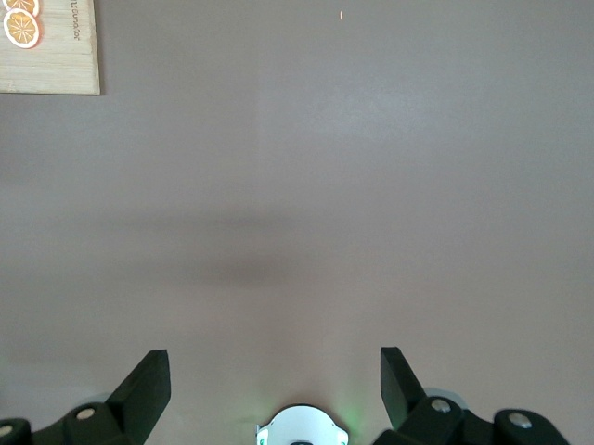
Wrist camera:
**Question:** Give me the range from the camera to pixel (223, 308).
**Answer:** Roughly 699 mm

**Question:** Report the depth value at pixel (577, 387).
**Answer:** Roughly 713 mm

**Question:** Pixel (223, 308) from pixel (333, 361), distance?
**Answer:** Roughly 244 mm

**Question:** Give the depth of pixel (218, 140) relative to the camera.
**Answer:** Roughly 638 mm

